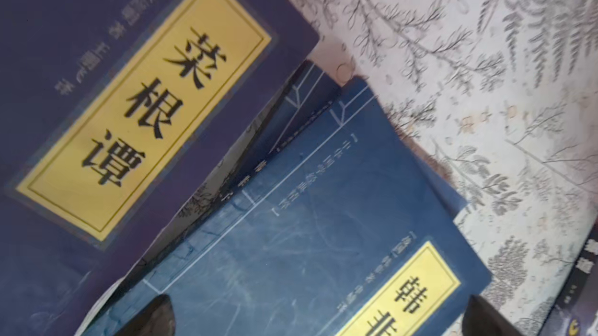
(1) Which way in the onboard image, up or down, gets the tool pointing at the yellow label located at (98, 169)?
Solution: up
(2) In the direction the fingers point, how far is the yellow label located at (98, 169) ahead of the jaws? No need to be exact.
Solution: 3 centimeters
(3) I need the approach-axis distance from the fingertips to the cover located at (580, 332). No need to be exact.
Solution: 13 centimeters
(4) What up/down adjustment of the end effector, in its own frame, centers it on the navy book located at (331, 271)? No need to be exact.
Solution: 4 centimeters down
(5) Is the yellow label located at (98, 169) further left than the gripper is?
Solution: yes
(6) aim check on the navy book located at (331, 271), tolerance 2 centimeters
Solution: no
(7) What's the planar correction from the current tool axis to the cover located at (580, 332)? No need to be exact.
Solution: 25 centimeters to the right and 21 centimeters down
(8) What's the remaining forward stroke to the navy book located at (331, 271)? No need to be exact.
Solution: 5 centimeters
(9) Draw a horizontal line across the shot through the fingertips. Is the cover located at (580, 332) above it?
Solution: no
